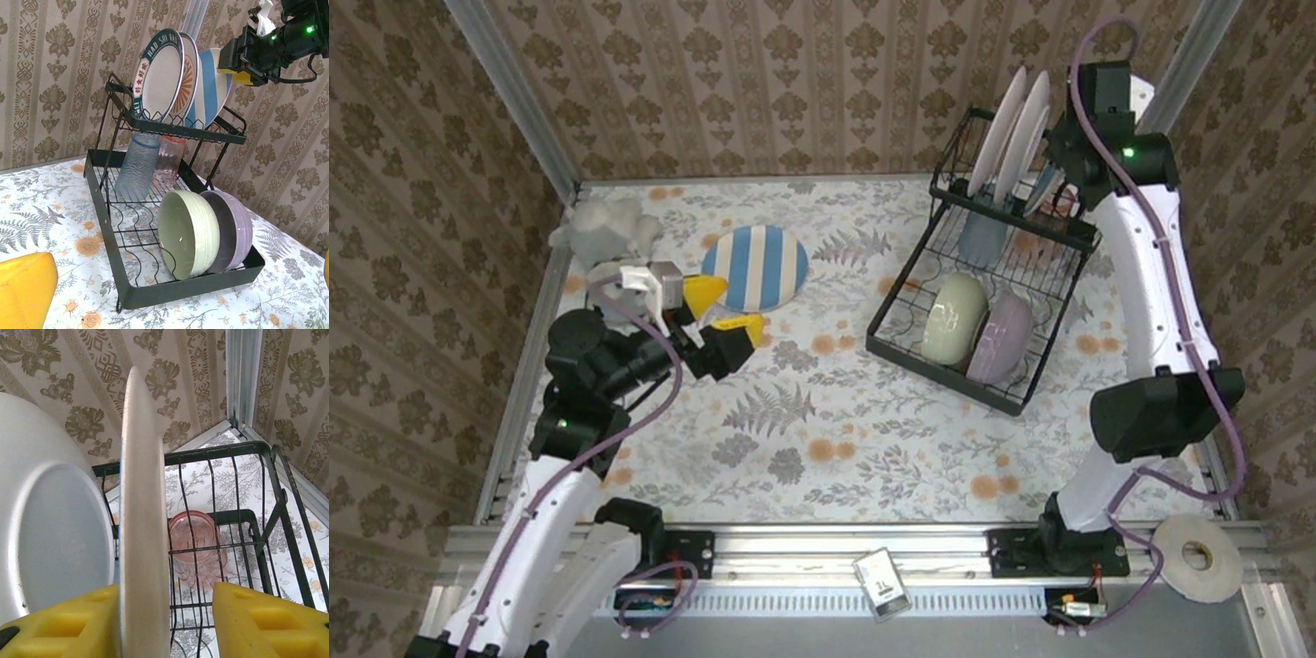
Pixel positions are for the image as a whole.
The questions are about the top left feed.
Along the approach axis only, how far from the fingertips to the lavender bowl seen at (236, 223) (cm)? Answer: ~29.4 cm.
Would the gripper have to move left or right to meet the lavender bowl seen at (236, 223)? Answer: Right.
